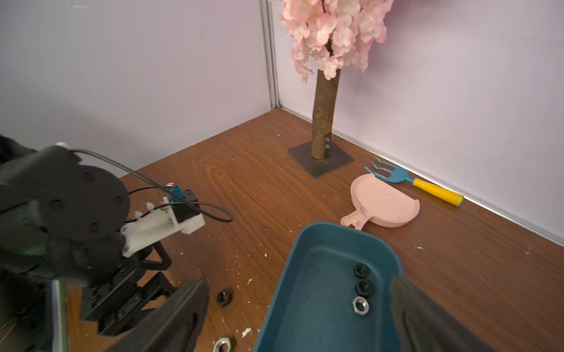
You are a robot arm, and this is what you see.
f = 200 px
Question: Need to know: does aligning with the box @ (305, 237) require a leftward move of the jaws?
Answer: no

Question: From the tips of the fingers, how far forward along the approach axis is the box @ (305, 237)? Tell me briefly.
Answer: Along the tool axis, the box @ (305, 237) sits beyond the tool tip by 209 millimeters.

